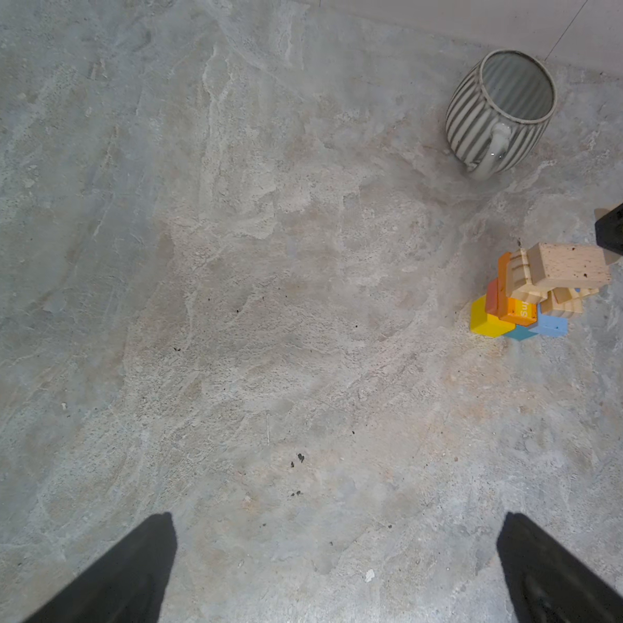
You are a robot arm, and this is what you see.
> How far forward must the end effector still travel before its fingertips draw even with the light blue block at (553, 325)? Reply in plain English.
Ignoring sideways offset, the light blue block at (553, 325) is ahead of the fingertips along the approach axis by 21.0 cm.
> Given the gripper's current pointing direction, how far ahead of the fingertips is the yellow block at (485, 320)? Reply in plain English.
Measured along the approach axis, the fingertips are short of the yellow block at (485, 320) by 23.8 cm.
> What's the distance between the gripper's fingertips and the orange lettered block at (522, 307)? Reply in plain English.
The separation between the fingertips and the orange lettered block at (522, 307) measures 27.2 cm.
> Compute the lateral displacement of the yellow block at (485, 320) from the center of the fingertips. Reply in plain English.
Centering the tool tip on the yellow block at (485, 320) calls for a sideways translation of 14.4 cm to the right.
